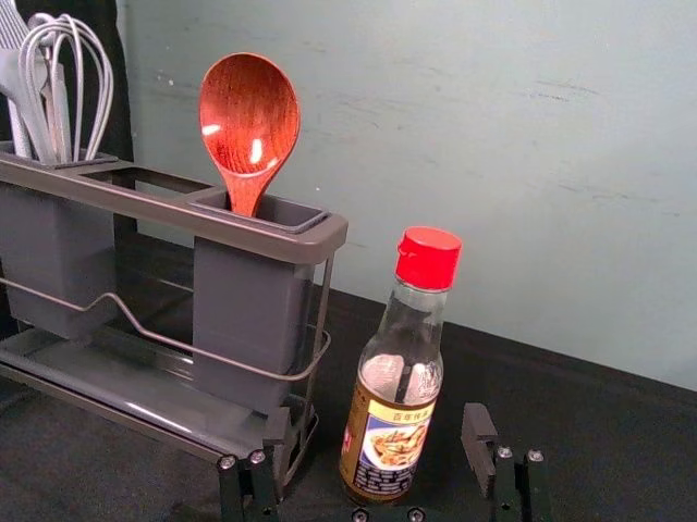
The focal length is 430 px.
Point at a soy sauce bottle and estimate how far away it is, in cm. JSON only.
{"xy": [389, 425], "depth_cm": 22.4}
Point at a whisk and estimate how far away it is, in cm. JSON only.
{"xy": [77, 65], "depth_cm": 24.8}
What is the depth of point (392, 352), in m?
0.221
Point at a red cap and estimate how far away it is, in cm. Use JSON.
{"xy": [428, 258], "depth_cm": 19.7}
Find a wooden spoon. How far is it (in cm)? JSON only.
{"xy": [249, 122], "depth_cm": 24.9}
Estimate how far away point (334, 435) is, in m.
0.307
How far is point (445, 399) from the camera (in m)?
0.366
